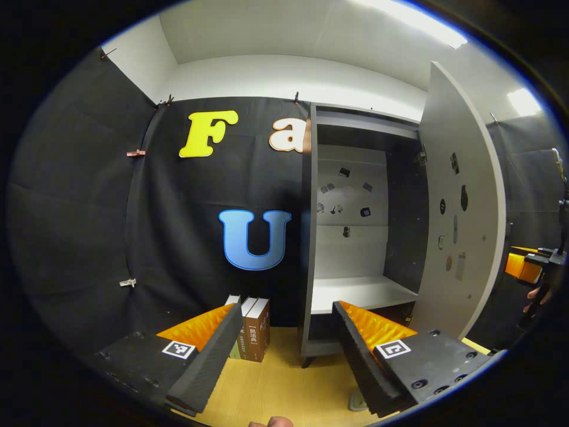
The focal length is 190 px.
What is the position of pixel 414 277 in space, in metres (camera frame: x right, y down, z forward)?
(0.428, 0.240, 0.486)

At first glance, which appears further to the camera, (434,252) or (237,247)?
(237,247)

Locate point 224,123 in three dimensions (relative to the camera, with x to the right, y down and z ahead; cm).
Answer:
(-31.3, -53.6, 85.9)

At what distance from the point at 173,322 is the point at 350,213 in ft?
3.513

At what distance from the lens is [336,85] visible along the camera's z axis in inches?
37.46

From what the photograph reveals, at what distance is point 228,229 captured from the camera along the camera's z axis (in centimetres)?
83.1

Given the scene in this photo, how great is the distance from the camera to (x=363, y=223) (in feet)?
2.429

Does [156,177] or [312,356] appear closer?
[312,356]

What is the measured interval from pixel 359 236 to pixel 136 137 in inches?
46.96

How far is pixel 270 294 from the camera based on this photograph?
0.826m

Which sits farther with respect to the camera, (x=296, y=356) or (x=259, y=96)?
(x=259, y=96)

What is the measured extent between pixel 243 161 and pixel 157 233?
1.891 ft

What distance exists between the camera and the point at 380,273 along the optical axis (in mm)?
720

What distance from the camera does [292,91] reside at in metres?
0.931

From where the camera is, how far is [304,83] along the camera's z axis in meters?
0.942

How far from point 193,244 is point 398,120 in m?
0.988

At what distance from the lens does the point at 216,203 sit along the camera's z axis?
2.713 feet

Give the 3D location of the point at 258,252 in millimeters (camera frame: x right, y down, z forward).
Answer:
(-118, 203, 839)

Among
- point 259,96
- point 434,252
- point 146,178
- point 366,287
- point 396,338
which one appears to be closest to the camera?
point 396,338

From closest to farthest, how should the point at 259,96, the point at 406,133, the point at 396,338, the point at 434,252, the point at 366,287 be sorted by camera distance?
the point at 396,338 → the point at 434,252 → the point at 406,133 → the point at 366,287 → the point at 259,96

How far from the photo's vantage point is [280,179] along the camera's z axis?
2.863ft

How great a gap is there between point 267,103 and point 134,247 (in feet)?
3.633

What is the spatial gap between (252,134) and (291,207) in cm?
47.1
